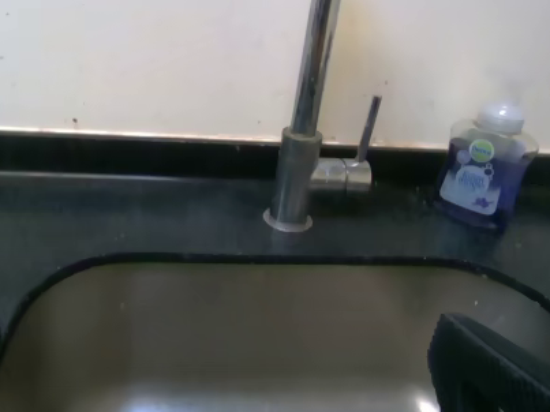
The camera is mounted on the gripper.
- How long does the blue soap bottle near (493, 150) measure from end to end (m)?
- 0.113 meters
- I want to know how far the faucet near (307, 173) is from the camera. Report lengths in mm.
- 372 millimeters
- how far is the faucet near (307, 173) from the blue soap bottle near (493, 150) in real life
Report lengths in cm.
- 17.1 centimeters
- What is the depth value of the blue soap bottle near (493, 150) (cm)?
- 39.1 centimeters
